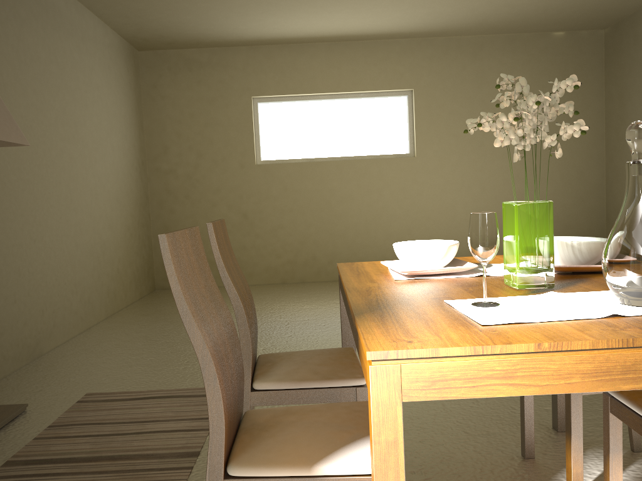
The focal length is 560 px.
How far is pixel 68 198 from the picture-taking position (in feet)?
15.5

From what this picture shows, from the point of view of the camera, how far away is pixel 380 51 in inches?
272

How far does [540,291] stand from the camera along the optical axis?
1553 mm

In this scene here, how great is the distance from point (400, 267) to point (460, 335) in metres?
0.95

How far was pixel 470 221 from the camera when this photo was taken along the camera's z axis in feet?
4.50

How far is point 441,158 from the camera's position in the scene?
7.02 metres

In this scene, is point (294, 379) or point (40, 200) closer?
point (294, 379)

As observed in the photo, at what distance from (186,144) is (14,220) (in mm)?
3313

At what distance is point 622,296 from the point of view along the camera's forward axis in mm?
1291

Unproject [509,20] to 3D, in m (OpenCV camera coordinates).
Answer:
(2.15, -2.52, 6.36)

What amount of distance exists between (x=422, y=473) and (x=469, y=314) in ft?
3.68

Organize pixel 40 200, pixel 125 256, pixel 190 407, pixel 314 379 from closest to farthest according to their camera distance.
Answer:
pixel 314 379 → pixel 190 407 → pixel 40 200 → pixel 125 256

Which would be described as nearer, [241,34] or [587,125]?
[241,34]

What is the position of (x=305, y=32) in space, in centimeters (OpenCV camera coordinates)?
(-18, -241, 643)

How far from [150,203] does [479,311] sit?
6275 millimetres

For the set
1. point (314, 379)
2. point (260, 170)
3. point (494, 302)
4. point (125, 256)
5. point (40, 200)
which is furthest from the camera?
point (260, 170)

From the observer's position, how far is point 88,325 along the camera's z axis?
5.00 m

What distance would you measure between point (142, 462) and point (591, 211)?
6.48 m

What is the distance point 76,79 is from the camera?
5.02m

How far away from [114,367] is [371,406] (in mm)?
3154

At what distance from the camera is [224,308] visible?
1572mm

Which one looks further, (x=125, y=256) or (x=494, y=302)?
(x=125, y=256)

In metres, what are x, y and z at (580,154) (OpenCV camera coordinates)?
(3.29, -1.09, 7.04)
